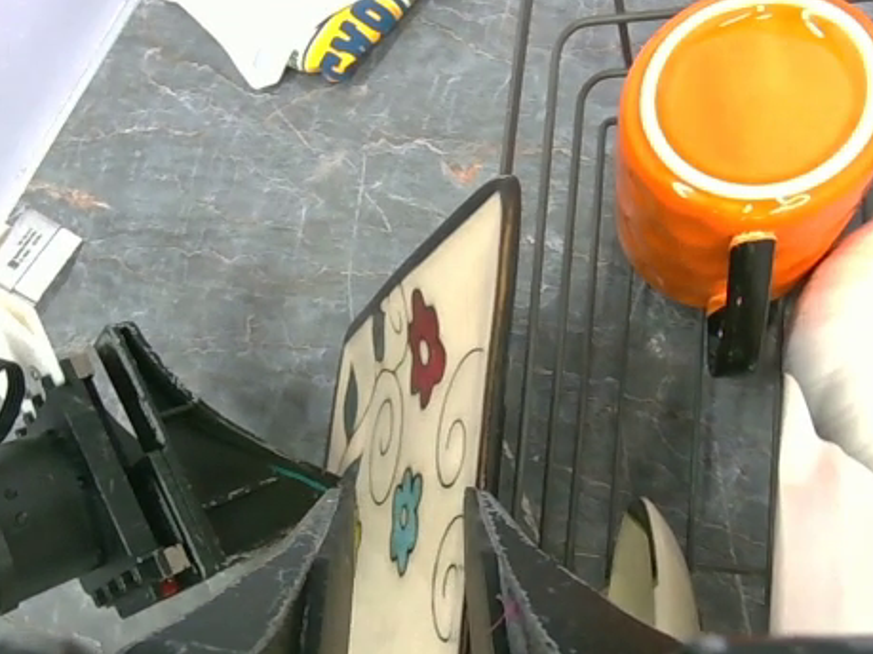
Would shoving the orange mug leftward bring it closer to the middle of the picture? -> yes
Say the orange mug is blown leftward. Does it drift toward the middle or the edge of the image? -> the middle
